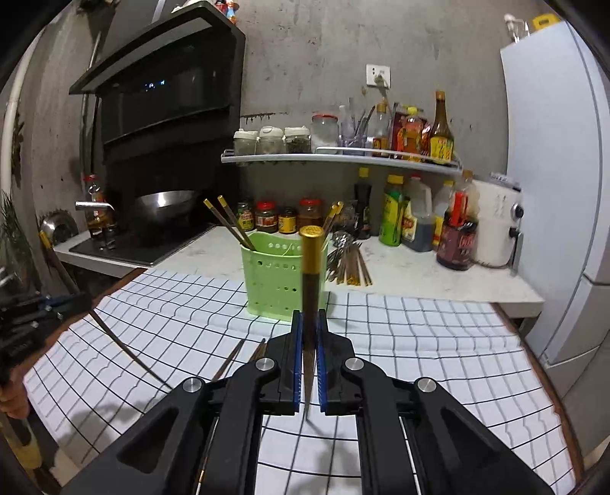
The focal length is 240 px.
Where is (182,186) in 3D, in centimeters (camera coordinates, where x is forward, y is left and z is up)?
(87.5, 53.9, 31.8)

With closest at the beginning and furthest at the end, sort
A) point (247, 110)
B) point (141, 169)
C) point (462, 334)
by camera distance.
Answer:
point (462, 334), point (247, 110), point (141, 169)

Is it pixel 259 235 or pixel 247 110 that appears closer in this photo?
pixel 259 235

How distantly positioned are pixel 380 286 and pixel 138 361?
507mm

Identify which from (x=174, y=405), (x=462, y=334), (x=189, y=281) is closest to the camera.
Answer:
(x=174, y=405)

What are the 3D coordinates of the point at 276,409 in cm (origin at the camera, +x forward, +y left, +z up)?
(6.5, 1.0, -4.9)

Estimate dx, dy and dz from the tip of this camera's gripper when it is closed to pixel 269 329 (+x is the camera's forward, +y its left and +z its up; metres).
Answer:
(0.241, 0.064, -0.077)

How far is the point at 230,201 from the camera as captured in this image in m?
0.883

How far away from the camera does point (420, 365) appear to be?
0.299 m

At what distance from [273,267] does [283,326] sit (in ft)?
0.323

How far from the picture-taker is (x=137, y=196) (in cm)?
92.6

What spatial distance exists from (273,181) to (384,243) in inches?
18.15

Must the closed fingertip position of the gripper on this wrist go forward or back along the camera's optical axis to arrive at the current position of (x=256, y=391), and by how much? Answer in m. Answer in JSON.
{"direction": "back", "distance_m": 0.063}

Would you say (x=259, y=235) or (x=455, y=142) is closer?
(x=259, y=235)

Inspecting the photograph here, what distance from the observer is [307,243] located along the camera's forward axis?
0.253 feet

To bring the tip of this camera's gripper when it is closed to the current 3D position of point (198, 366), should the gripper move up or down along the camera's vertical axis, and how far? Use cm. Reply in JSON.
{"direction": "down", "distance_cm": 11.9}

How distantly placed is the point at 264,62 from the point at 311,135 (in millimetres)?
396

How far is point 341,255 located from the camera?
65.7 centimetres

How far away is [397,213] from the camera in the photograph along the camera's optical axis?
722 mm

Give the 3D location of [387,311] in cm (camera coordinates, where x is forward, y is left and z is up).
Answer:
(43.1, -15.5, -10.0)

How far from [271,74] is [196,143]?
0.399 meters

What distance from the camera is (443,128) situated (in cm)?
56.4

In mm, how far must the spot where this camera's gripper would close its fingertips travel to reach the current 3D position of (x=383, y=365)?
239

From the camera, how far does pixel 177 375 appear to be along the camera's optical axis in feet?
0.882

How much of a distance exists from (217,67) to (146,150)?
0.505 m

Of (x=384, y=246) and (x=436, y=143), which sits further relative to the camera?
(x=384, y=246)

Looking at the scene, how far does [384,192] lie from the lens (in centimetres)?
74.1
